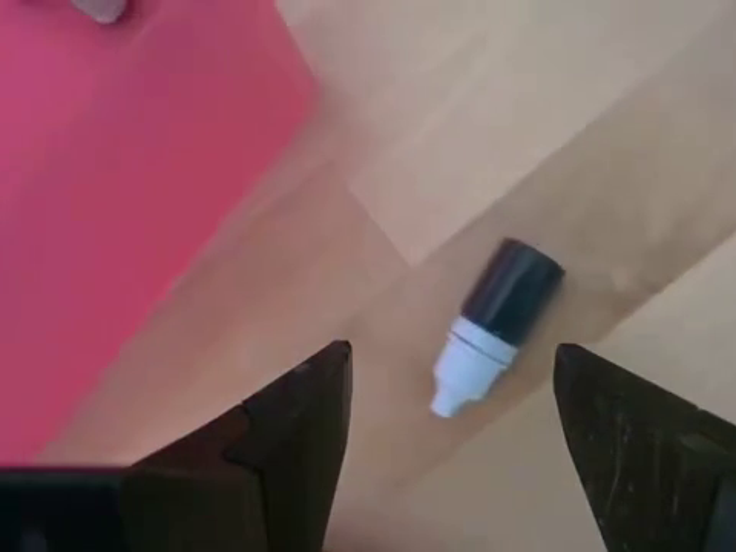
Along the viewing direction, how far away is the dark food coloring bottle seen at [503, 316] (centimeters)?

12.5 cm

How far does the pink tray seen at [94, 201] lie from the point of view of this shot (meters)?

0.201 m

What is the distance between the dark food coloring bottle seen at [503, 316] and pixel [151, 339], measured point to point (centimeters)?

12.5 cm

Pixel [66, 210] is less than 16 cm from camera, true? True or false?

false

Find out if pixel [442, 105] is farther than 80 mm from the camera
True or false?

true

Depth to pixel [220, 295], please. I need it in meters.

0.174 m

